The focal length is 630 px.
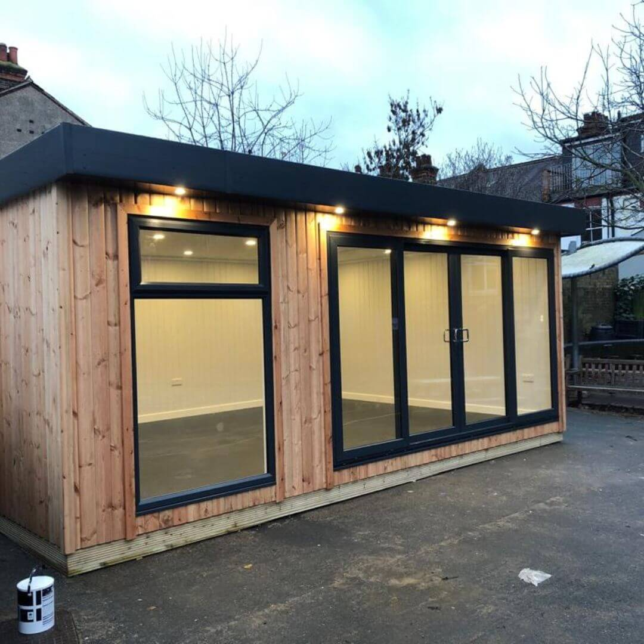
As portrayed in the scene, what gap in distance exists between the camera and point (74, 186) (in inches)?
156

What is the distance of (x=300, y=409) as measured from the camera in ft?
16.7

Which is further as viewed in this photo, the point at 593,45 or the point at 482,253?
the point at 593,45

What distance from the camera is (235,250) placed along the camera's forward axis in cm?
488

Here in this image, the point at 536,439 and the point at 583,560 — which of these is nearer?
the point at 583,560

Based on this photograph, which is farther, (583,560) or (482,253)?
(482,253)

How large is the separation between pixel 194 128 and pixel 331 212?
27.7ft

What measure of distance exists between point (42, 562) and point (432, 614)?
102 inches

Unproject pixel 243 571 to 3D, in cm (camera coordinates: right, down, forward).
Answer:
(-49, 155, 390)

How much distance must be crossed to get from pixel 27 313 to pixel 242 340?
1.68 m

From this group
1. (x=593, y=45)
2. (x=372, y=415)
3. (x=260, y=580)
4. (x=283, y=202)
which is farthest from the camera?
(x=593, y=45)

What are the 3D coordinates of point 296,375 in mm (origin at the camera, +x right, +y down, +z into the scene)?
(-206, 438, 5082)

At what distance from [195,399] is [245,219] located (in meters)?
2.35

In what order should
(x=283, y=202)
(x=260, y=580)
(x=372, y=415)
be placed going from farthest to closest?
(x=372, y=415), (x=283, y=202), (x=260, y=580)

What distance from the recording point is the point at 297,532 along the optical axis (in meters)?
4.62

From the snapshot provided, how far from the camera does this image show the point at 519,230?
7.18 m

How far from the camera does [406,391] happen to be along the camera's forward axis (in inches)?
235

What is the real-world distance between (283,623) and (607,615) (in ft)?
5.40

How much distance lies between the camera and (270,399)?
4.93 metres

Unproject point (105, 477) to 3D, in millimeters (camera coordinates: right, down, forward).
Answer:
(-1394, 1003, 4023)

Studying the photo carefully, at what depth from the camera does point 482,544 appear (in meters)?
4.26

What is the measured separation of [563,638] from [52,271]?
3532mm

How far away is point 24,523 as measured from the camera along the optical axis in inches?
173
